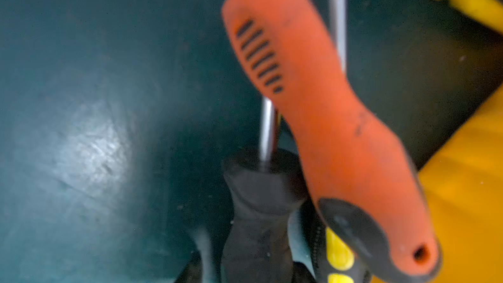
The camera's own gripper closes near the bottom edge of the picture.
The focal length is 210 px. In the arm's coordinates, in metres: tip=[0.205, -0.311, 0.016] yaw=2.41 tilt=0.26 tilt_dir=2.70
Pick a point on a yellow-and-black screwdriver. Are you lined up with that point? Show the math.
Yellow-and-black screwdriver: at (340, 276)
Spot straight below the gripper: (246, 275)
Gap right in the image ≈ 0.034 m
Gap up in the image ≈ 0.009 m
Image right, in the arm's axes = (cos(yaw), sin(yaw)) = (cos(2.41), sin(2.41)) = (-0.744, 0.668)
Image up, in the arm's axes = (-sin(yaw), cos(yaw)) = (-0.668, -0.744)
Move = gap right * image right + gap up * image up = 0.034 * (-0.744, 0.668) + 0.009 * (-0.668, -0.744) = (-0.031, 0.016) m
Goal = tip + move = (0.205, -0.311) + (-0.031, 0.016) = (0.174, -0.295) m
Length of the move = sqrt((-0.031)^2 + 0.016^2) = 0.035 m
Lined up (within 0.02 m)? 0.035 >= 0.02, so no
